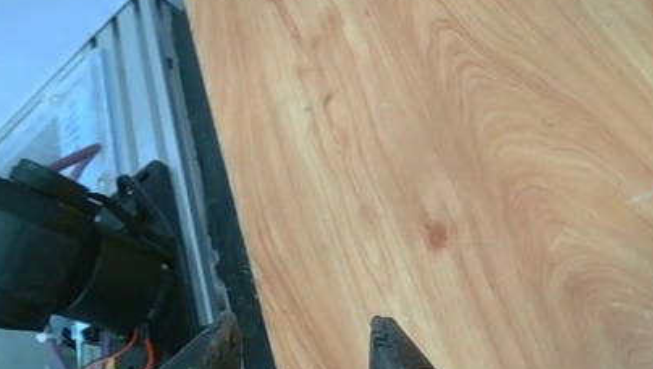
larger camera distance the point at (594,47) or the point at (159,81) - The point at (159,81).
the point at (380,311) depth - 354 millimetres.
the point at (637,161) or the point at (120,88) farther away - The point at (120,88).
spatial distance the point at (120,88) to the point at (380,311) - 358 millimetres.
